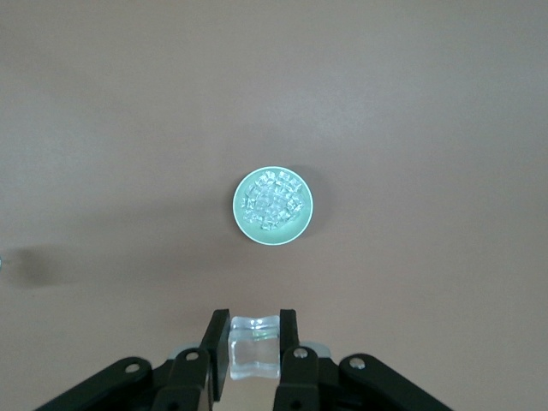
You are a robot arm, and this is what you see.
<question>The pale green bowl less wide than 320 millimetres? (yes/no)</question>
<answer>Yes</answer>
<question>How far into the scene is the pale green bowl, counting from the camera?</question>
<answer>~583 millimetres</answer>
